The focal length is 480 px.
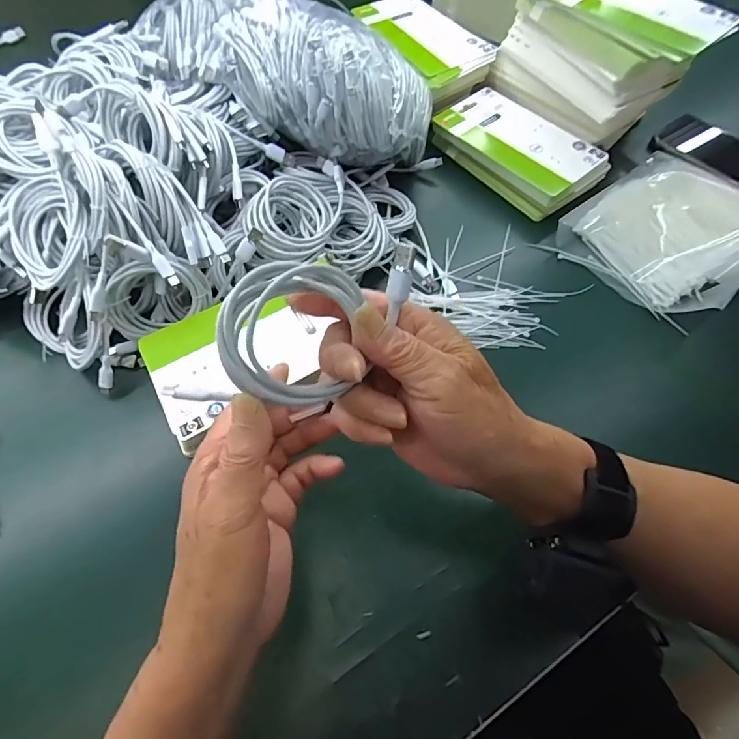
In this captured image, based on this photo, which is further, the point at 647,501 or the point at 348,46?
the point at 348,46

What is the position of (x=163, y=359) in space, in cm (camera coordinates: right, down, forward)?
(-17.1, -0.9, 38.8)

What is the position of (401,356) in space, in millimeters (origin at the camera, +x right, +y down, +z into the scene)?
(17, -7, 256)

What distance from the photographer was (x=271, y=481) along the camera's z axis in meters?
0.312

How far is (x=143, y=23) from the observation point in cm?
51.2

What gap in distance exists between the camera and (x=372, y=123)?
429 mm

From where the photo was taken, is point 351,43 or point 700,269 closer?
point 351,43

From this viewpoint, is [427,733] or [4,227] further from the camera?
[4,227]

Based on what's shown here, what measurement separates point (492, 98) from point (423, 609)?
1.843ft

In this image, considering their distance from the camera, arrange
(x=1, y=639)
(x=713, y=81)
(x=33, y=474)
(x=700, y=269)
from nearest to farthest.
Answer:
(x=1, y=639) → (x=33, y=474) → (x=700, y=269) → (x=713, y=81)

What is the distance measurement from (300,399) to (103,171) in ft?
0.863

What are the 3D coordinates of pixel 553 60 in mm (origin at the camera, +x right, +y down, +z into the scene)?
(209, -352, 540)

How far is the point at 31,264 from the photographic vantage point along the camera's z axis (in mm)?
387

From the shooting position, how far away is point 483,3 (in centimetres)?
66.3

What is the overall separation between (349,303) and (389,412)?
0.210ft

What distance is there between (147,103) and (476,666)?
499 millimetres

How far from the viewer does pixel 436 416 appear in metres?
0.257

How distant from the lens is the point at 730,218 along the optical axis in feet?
1.591

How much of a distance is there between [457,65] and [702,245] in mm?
334

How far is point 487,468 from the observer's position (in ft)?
0.898

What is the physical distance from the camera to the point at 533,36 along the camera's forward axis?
0.550 metres

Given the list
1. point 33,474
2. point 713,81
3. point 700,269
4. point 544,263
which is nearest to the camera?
point 33,474

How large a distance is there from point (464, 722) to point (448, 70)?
62.7 centimetres
